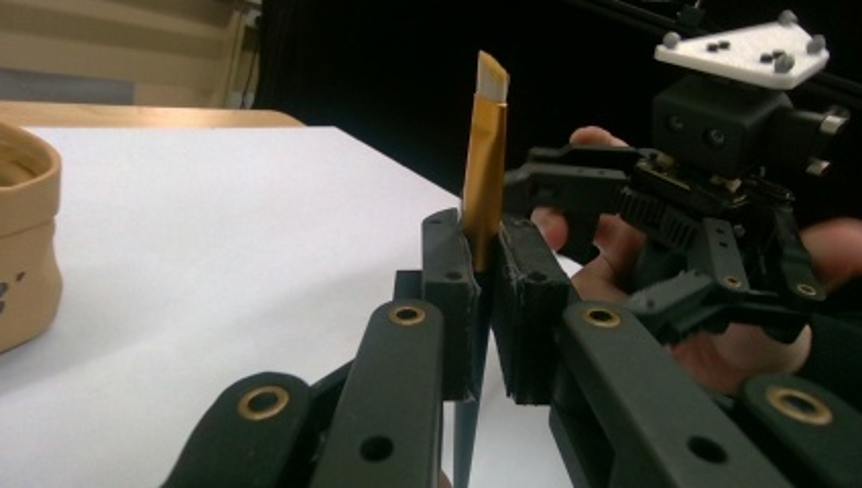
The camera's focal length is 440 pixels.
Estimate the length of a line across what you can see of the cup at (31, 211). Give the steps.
Actual span ~ 8.3 cm
Edge pixels: (31, 135), (31, 338)
Span in the image = 338 - 135 = 203 px
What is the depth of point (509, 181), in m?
0.206
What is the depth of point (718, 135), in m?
0.187
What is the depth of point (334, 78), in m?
1.366
